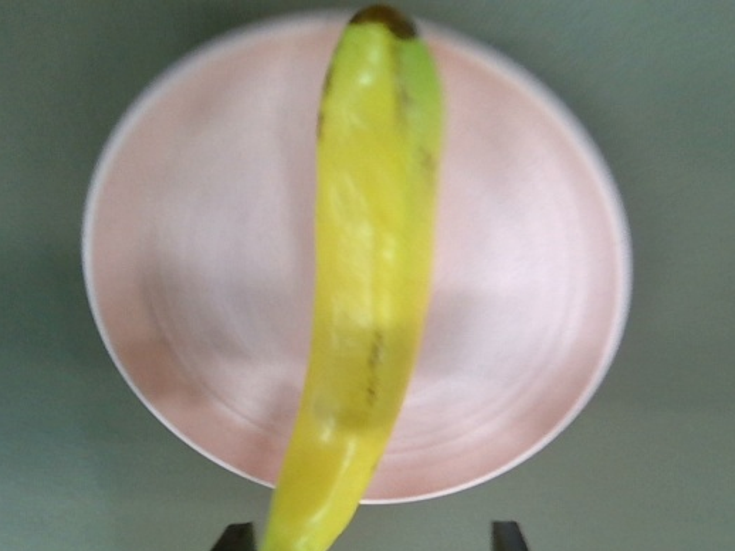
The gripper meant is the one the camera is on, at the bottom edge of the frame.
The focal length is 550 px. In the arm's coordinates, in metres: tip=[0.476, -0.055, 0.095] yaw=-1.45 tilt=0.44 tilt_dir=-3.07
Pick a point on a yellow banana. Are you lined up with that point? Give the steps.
Yellow banana: at (382, 102)
Spot straight below the gripper: (387, 366)
Error right in the image ~ 0.005 m
Error up in the image ~ 0.115 m
Image right, in the arm's axes = (cos(yaw), sin(yaw)) = (cos(-1.45), sin(-1.45)) = (0.121, -0.993)
Image up, in the arm's axes = (-sin(yaw), cos(yaw)) = (0.993, 0.121)
Move = error right * image right + error up * image up = 0.005 * (0.121, -0.993) + 0.115 * (0.993, 0.121) = (0.115, 0.009) m
Target = tip + move = (0.476, -0.055) + (0.115, 0.009) = (0.591, -0.046) m
Distance to move = sqrt(0.115**2 + 0.009**2) = 0.115 m
Lined up (within 0.02 m)? 0.115 >= 0.02, so no
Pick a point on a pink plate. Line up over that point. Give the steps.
Pink plate: at (199, 244)
Spot straight below the gripper: (387, 366)
Error right in the image ~ -0.068 m
Error up in the image ~ 0.061 m
Image right, in the arm's axes = (cos(yaw), sin(yaw)) = (cos(-1.45), sin(-1.45)) = (0.121, -0.993)
Image up, in the arm's axes = (-sin(yaw), cos(yaw)) = (0.993, 0.121)
Move = error right * image right + error up * image up = -0.068 * (0.121, -0.993) + 0.061 * (0.993, 0.121) = (0.052, 0.075) m
Target = tip + move = (0.476, -0.055) + (0.052, 0.075) = (0.528, 0.020) m
Distance to move = sqrt(0.052**2 + 0.075**2) = 0.091 m
Lined up to begin with (within 0.02 m)? 0.091 >= 0.02, so no
